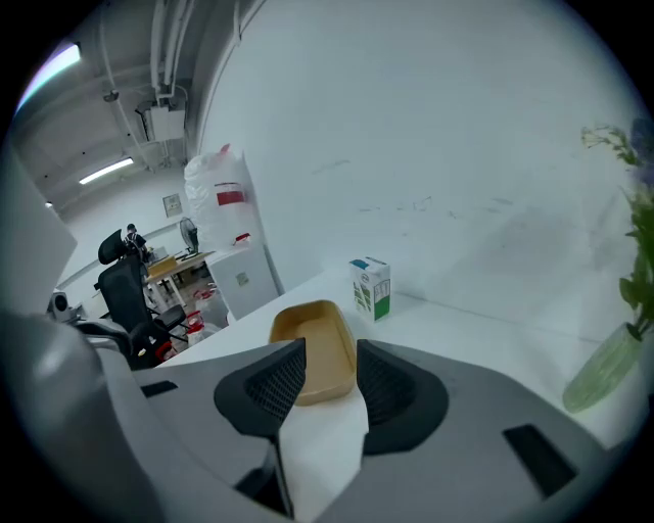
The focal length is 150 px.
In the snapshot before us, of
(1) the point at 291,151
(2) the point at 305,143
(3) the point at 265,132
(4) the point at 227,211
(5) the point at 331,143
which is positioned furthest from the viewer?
(4) the point at 227,211

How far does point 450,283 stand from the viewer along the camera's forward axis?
25.1cm

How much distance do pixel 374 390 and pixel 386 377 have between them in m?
0.02

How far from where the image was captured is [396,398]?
2.46 inches

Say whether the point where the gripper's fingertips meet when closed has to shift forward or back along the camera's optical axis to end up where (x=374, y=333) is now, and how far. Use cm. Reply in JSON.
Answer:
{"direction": "forward", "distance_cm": 14.6}

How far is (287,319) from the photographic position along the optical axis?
28.0 cm

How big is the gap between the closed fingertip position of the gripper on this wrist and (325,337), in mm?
171

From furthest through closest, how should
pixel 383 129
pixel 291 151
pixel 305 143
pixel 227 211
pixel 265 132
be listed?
1. pixel 227 211
2. pixel 265 132
3. pixel 291 151
4. pixel 305 143
5. pixel 383 129

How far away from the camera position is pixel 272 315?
0.34 meters

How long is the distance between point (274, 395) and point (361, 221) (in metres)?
0.34

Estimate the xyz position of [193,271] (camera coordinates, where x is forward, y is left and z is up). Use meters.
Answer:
(3.041, 3.316, -0.163)

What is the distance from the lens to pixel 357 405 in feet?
0.49

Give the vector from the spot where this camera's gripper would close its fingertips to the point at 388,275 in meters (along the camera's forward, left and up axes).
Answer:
(0.143, -0.107, 0.035)

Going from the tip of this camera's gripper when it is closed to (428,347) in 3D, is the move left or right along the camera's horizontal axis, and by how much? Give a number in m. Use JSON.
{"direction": "right", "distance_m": 0.163}

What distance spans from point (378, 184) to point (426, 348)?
308mm

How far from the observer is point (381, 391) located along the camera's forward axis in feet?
0.25

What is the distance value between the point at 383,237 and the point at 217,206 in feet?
2.44

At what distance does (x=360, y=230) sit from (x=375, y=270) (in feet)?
0.48

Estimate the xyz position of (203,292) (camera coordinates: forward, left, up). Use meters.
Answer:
(1.151, 1.131, -0.254)

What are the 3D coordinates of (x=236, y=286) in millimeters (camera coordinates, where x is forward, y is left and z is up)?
(706, 470, -111)

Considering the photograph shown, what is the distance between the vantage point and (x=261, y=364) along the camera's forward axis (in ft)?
0.21

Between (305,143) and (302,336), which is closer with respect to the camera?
(302,336)

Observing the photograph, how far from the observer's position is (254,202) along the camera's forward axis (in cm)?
70.4

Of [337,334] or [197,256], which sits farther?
[197,256]

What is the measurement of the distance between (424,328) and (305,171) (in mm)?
478

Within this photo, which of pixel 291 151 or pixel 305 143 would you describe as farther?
pixel 291 151

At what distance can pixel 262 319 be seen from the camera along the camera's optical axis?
13.10 inches
